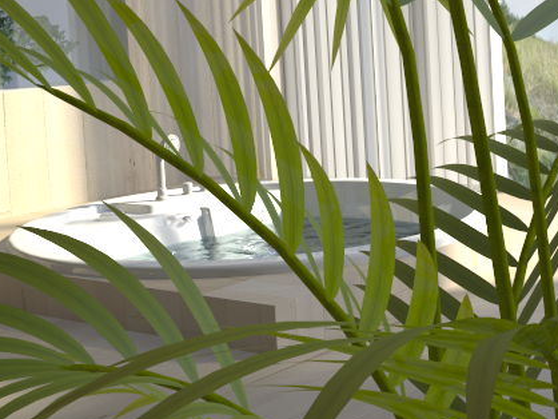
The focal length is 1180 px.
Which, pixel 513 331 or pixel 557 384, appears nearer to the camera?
pixel 513 331

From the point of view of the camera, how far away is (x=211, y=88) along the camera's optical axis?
5.24 metres

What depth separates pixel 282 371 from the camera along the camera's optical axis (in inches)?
109

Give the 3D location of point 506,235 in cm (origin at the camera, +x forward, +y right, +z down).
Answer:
(367, 71, 8)

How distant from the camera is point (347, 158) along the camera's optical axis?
5.28 meters

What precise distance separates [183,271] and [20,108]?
12.9 ft

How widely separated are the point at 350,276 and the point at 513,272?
2.29 feet

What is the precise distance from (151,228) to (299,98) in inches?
55.4

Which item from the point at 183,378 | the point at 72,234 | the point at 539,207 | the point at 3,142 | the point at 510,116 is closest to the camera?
the point at 539,207

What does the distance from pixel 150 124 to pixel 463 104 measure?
433cm

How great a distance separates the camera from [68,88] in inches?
183

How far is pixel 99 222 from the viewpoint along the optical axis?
4.23m

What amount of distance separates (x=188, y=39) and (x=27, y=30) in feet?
15.2

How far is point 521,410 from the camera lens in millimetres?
472

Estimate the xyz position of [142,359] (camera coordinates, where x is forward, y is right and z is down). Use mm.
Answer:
(323, -36, 39)

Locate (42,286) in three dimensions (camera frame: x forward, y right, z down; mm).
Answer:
(634, -123, 39)

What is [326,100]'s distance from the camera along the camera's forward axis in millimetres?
5332

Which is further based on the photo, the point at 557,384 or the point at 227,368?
the point at 557,384

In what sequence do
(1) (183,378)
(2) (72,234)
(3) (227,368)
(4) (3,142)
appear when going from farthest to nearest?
(4) (3,142), (2) (72,234), (1) (183,378), (3) (227,368)

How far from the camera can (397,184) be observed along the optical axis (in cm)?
448

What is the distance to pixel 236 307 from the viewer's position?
295 centimetres

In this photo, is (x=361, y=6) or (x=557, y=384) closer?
(x=557, y=384)

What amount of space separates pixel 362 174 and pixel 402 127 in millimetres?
300
